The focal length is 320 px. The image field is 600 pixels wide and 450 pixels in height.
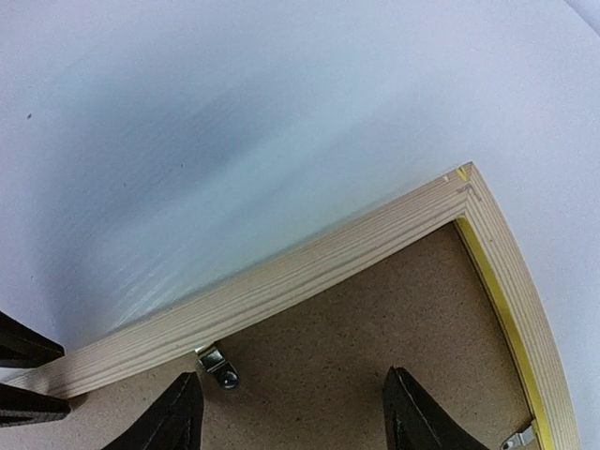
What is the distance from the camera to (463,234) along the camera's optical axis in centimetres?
11.0

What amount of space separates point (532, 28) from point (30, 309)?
0.333 meters

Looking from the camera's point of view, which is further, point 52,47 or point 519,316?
point 52,47

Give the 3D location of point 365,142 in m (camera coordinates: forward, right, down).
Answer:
(0.127, 0.029, -0.034)

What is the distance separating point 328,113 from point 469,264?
0.275 ft

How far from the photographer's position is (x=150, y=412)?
2.64 inches

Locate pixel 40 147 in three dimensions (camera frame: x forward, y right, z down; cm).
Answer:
(13.4, -13.7, -4.2)

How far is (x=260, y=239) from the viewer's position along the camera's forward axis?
0.120m

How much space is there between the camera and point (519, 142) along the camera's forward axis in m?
0.126

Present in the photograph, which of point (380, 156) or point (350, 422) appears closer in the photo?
point (350, 422)

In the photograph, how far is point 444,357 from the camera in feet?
0.341

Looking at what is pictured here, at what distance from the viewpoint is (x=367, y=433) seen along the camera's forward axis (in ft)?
0.326

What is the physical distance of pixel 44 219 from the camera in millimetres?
125

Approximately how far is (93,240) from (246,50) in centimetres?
11.3

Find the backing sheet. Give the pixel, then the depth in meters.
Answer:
(375, 347), 0.106 meters

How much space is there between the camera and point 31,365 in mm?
98

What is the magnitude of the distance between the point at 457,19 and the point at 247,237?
0.168 m

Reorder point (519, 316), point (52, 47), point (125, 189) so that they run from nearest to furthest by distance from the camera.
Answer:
point (519, 316)
point (125, 189)
point (52, 47)
